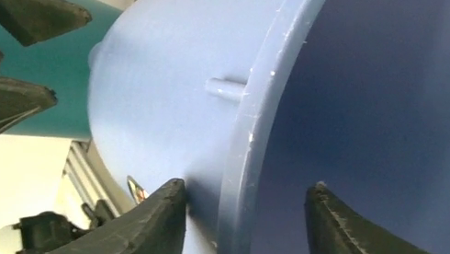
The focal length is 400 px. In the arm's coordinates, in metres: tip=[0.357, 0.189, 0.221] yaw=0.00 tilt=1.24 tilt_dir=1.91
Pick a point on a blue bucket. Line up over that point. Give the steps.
Blue bucket: at (248, 64)
Spot straight below the gripper: (245, 191)
Gap right in the picture ~ 0.027 m
Gap up in the picture ~ 0.035 m
Picture right, in the arm's axes = (cos(yaw), sin(yaw)) = (cos(0.00), sin(0.00)) = (1.000, 0.000)
Picture up, in the arm's axes = (-sin(yaw), cos(yaw)) = (0.000, 1.000)
Move = gap right * picture right + gap up * picture up = 0.027 * (1.000, 0.000) + 0.035 * (0.000, 1.000) = (0.027, 0.035) m
Goal = tip + move = (0.357, 0.189) + (0.027, 0.035) = (0.384, 0.224) m
Length of the move = sqrt(0.027**2 + 0.035**2) = 0.044 m
Lined up to begin with (within 0.02 m)? 0.044 >= 0.02, so no
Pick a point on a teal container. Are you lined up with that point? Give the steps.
Teal container: at (48, 63)
Spot straight below the gripper: (245, 191)
Gap right in the picture ~ -0.379 m
Gap up in the picture ~ 0.187 m
Picture right, in the arm's axes = (cos(yaw), sin(yaw)) = (cos(0.00), sin(0.00)) = (1.000, 0.000)
Picture up, in the arm's axes = (-sin(yaw), cos(yaw)) = (0.000, 1.000)
Move = gap right * picture right + gap up * picture up = -0.379 * (1.000, 0.000) + 0.187 * (0.000, 1.000) = (-0.379, 0.187) m
Goal = tip + move = (0.357, 0.189) + (-0.379, 0.187) = (-0.022, 0.376) m
Length of the move = sqrt((-0.379)**2 + 0.187**2) = 0.423 m
Lined up (within 0.02 m)? 0.423 >= 0.02, so no
